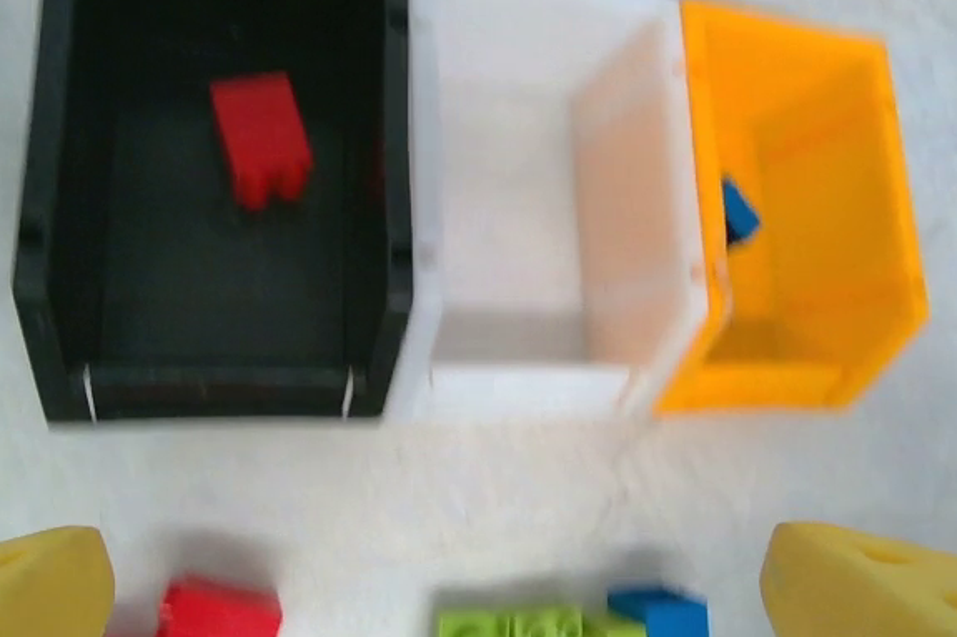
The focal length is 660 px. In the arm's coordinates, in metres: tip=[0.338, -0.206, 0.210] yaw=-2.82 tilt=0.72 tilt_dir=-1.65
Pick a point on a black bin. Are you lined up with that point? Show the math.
Black bin: pixel (215, 386)
Going straight down, the gripper lands at: (279, 486)
Offset right in the picture ~ -0.029 m
Offset up in the picture ~ 0.037 m
Picture right, in the arm's axes = (cos(yaw), sin(yaw)) = (cos(-2.82), sin(-2.82)) = (-0.949, -0.316)
Picture up, in the arm's axes = (-sin(yaw), cos(yaw)) = (0.316, -0.949)
Move = offset right * picture right + offset up * picture up = -0.029 * (-0.949, -0.316) + 0.037 * (0.316, -0.949) = (0.039, -0.026) m
Target = tip + move = (0.338, -0.206) + (0.039, -0.026) = (0.377, -0.232) m
Length of the move = sqrt(0.039**2 + (-0.026)**2) = 0.047 m
Lined up (within 0.02 m)? 0.047 >= 0.02, so no
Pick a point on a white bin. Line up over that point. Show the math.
White bin: pixel (540, 395)
Going straight down, the gripper lands at: (279, 486)
Offset right in the picture ~ 0.101 m
Offset up in the picture ~ 0.037 m
Picture right, in the arm's axes = (cos(yaw), sin(yaw)) = (cos(-2.82), sin(-2.82)) = (-0.949, -0.316)
Picture up, in the arm's axes = (-sin(yaw), cos(yaw)) = (0.316, -0.949)
Move = offset right * picture right + offset up * picture up = 0.101 * (-0.949, -0.316) + 0.037 * (0.316, -0.949) = (-0.084, -0.067) m
Target = tip + move = (0.338, -0.206) + (-0.084, -0.067) = (0.254, -0.273) m
Length of the move = sqrt((-0.084)**2 + (-0.067)**2) = 0.107 m
Lined up already (within 0.02 m)? 0.107 >= 0.02, so no
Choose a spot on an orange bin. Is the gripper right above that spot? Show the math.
Orange bin: pixel (814, 370)
Going straight down, the gripper lands at: (279, 486)
Offset right in the picture ~ 0.242 m
Offset up in the picture ~ 0.050 m
Picture right, in the arm's axes = (cos(yaw), sin(yaw)) = (cos(-2.82), sin(-2.82)) = (-0.949, -0.316)
Picture up, in the arm's axes = (-sin(yaw), cos(yaw)) = (0.316, -0.949)
Move = offset right * picture right + offset up * picture up = 0.242 * (-0.949, -0.316) + 0.050 * (0.316, -0.949) = (-0.214, -0.124) m
Target = tip + move = (0.338, -0.206) + (-0.214, -0.124) = (0.124, -0.330) m
Length of the move = sqrt((-0.214)**2 + (-0.124)**2) = 0.247 m
Lined up (within 0.02 m)? 0.247 >= 0.02, so no
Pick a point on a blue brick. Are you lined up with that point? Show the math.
Blue brick: pixel (738, 215)
Going straight down, the gripper lands at: (279, 486)
Offset right in the picture ~ 0.216 m
Offset up in the picture ~ 0.128 m
Picture right, in the arm's axes = (cos(yaw), sin(yaw)) = (cos(-2.82), sin(-2.82)) = (-0.949, -0.316)
Picture up, in the arm's axes = (-sin(yaw), cos(yaw)) = (0.316, -0.949)
Move = offset right * picture right + offset up * picture up = 0.216 * (-0.949, -0.316) + 0.128 * (0.316, -0.949) = (-0.165, -0.190) m
Target = tip + move = (0.338, -0.206) + (-0.165, -0.190) = (0.173, -0.396) m
Length of the move = sqrt((-0.165)**2 + (-0.190)**2) = 0.252 m
Lined up (within 0.02 m)? 0.252 >= 0.02, so no
